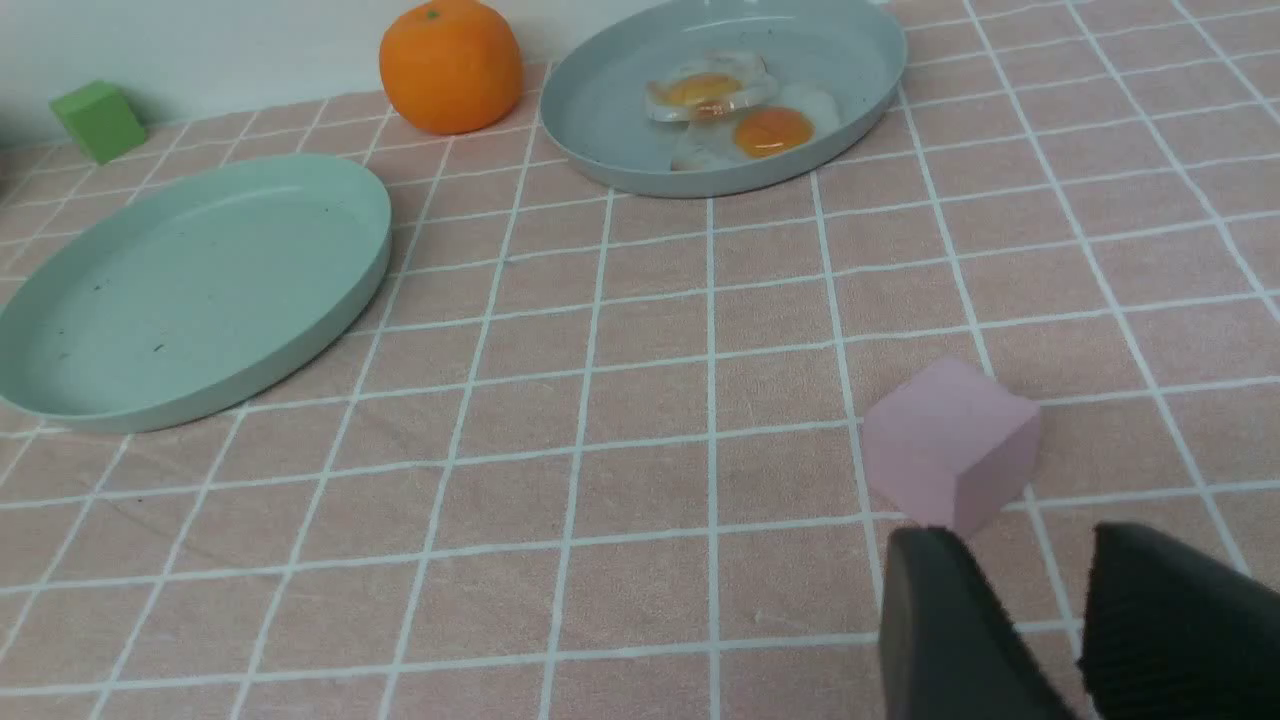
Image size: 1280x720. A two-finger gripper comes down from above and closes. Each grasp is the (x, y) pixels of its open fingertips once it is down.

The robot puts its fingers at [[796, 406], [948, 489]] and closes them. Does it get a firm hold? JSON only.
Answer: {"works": false, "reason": "finger_hits_object"}

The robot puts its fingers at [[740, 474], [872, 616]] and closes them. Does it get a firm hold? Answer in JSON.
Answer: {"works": false, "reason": "misses"}

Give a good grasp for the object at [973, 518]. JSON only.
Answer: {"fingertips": [[852, 418], [1033, 559]]}

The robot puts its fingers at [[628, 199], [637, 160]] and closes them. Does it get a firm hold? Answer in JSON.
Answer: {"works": false, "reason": "off_balance"}

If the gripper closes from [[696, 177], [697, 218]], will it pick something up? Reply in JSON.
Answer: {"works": true}

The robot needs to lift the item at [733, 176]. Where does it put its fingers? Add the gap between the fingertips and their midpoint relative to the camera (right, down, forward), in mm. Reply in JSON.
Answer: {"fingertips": [[685, 232], [696, 164]], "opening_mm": 54, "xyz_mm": [15, -82, 414]}

